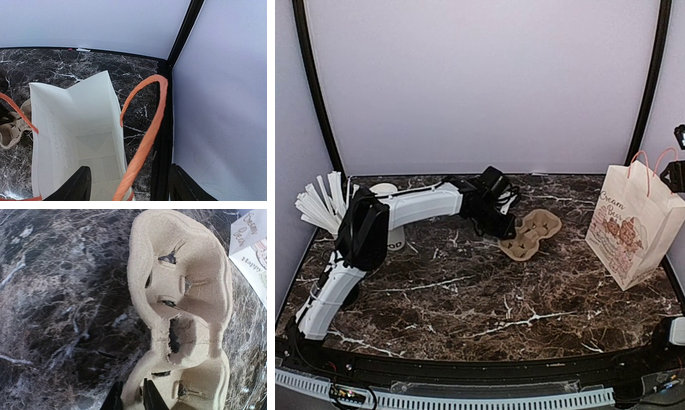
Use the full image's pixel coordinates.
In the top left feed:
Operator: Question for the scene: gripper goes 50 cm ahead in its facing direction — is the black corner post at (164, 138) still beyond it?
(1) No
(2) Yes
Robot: 1
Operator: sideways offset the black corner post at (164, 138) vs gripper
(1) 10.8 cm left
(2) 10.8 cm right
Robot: 2
